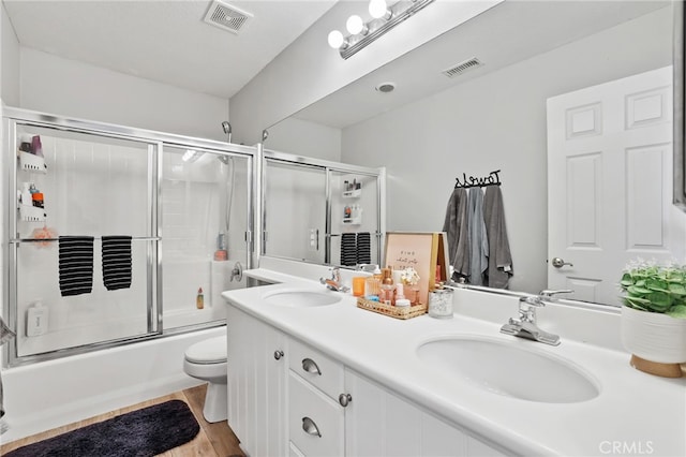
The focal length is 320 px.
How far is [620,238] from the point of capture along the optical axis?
2.82ft

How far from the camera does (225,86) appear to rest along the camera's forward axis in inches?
119

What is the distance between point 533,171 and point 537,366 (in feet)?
1.91

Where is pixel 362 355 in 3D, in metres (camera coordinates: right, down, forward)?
(0.05, 0.33, 0.83)

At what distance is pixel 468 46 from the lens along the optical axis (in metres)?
1.21

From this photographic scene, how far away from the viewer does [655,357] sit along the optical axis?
69 cm

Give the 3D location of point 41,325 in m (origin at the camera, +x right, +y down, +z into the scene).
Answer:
(-2.12, 0.68, 2.26)

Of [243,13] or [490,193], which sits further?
[243,13]

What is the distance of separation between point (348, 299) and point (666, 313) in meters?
1.04

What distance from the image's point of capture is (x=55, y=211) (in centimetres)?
238

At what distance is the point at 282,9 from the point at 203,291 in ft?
7.69

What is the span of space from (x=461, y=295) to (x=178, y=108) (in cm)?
304

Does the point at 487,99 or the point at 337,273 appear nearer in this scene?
the point at 487,99

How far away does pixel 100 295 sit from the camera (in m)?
2.65

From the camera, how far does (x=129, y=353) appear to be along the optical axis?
2.07m

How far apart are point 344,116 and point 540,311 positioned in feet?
4.42

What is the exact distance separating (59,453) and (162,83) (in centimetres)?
279

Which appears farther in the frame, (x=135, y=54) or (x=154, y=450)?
(x=135, y=54)

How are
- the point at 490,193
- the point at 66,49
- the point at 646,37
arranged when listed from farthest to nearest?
the point at 66,49
the point at 490,193
the point at 646,37

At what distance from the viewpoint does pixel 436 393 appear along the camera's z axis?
639 millimetres

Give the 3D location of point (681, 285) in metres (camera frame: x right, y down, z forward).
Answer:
(0.71, 0.12, 0.68)

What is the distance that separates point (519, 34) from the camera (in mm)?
1074

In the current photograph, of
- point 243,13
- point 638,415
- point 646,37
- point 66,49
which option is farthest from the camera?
point 66,49
